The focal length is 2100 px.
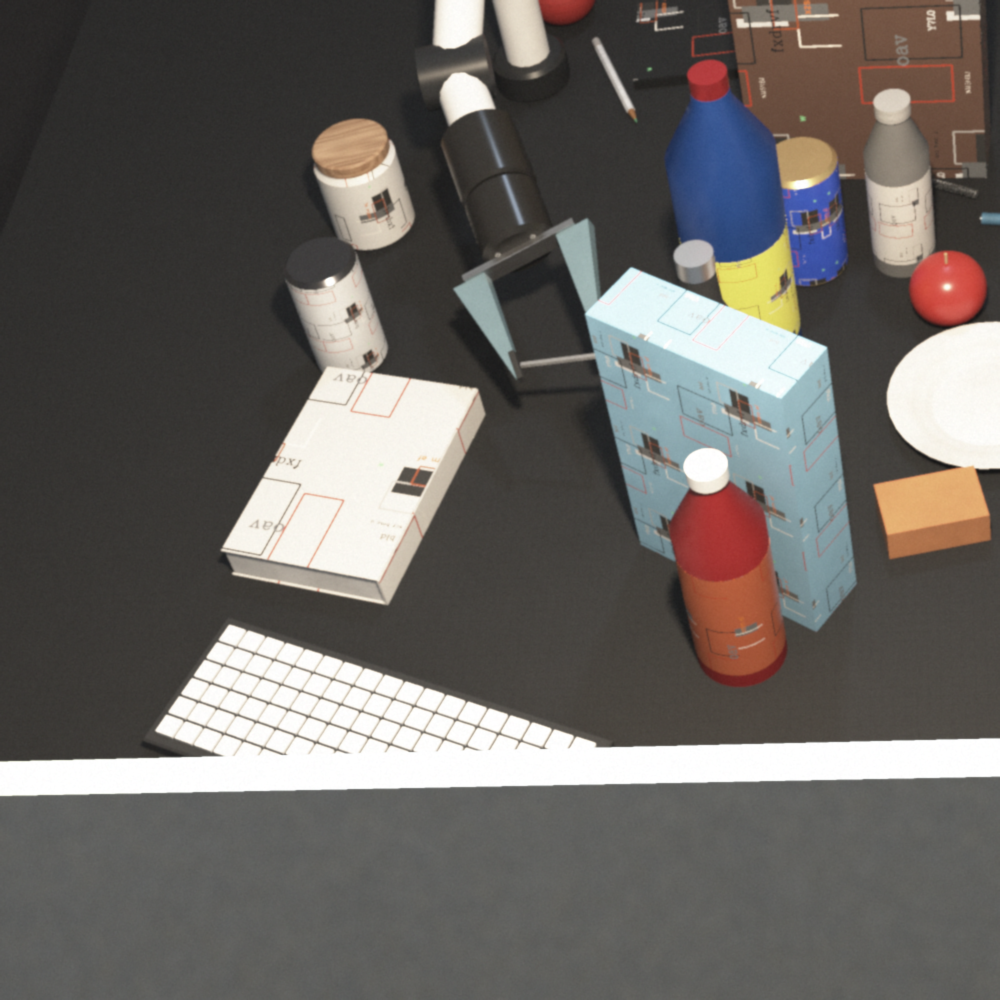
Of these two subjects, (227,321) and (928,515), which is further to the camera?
(227,321)

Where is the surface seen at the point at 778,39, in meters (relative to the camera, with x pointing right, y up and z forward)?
(0.244, 0.404, 1.843)

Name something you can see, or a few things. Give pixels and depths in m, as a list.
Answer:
- bolt (953, 187): 1.898 m

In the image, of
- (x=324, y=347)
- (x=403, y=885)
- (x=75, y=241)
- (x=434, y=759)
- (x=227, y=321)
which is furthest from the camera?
(x=75, y=241)

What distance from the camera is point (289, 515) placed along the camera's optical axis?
1767mm

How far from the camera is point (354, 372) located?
1.866 meters

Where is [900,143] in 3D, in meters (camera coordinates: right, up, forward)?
(0.333, 0.297, 1.749)

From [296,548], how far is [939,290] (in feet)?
1.898

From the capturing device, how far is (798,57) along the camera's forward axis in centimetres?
185.3

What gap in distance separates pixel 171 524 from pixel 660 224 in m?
0.533

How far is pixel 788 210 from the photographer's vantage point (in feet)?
5.903

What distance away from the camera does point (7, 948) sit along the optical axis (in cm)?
120.6

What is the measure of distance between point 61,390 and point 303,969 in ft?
3.037

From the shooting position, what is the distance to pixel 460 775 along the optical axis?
1.025 m

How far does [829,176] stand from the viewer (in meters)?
1.781

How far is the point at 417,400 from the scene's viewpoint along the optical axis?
1826 mm

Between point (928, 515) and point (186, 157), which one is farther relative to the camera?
point (186, 157)

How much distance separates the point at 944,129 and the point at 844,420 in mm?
313
